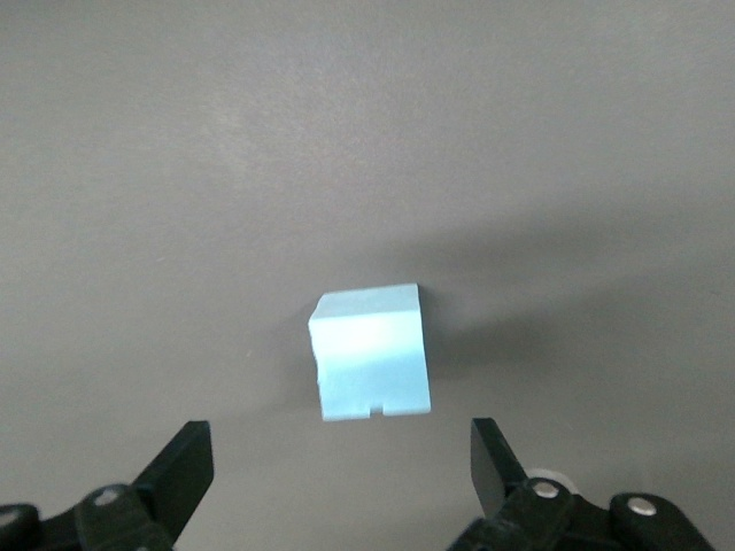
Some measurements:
- how far do the fingers have to go forward to get to the blue block
[1] 0.030 m [2] 0.046 m [3] 0.070 m [4] 0.020 m
- 3
- Is the blue block left or right of the gripper, and by how much?
- 0.007 m right.
